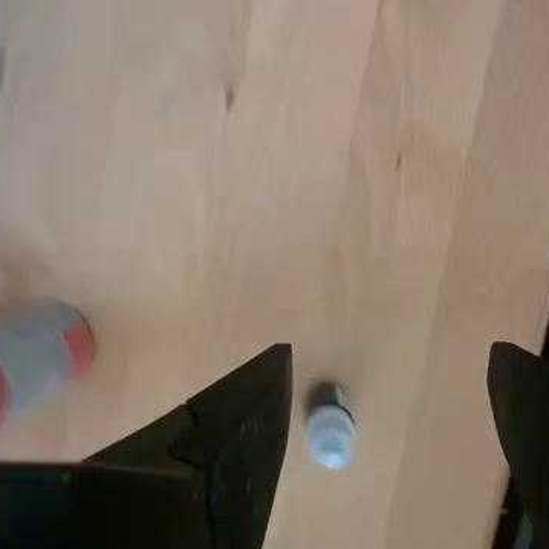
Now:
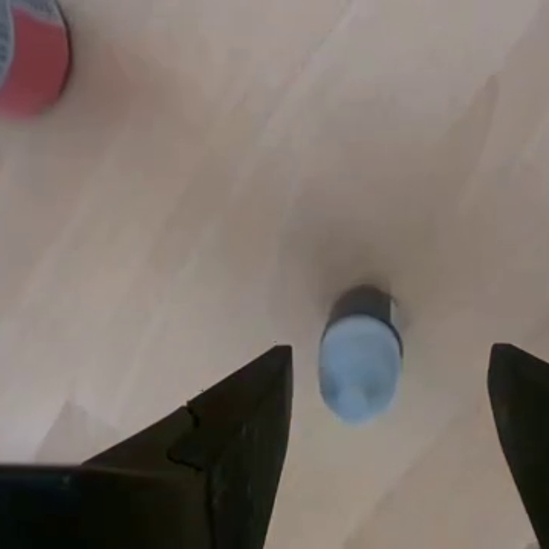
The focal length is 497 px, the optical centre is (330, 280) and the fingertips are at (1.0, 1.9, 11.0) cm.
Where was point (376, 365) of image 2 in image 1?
[339, 434]
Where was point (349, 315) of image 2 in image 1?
[314, 408]
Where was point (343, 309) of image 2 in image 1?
[312, 404]
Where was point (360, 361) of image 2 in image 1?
[330, 434]
